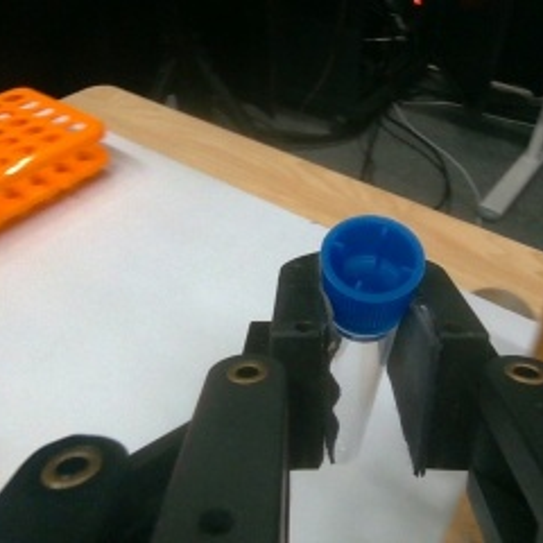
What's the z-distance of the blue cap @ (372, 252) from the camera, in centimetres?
Somewhere near 9.0 centimetres.
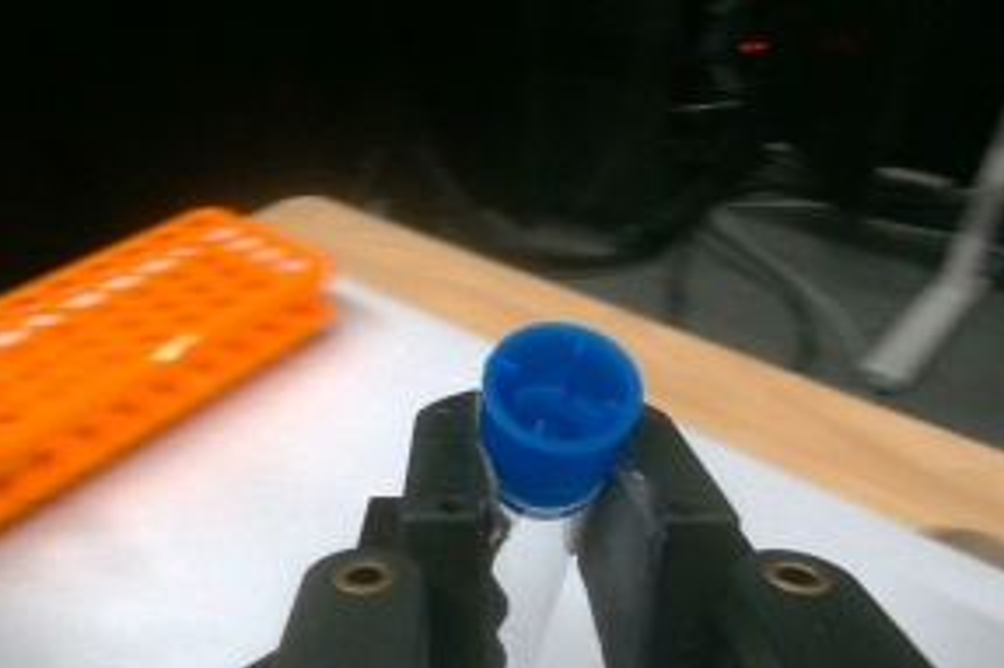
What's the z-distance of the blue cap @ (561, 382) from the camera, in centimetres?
Somewhere near 8.9 centimetres.
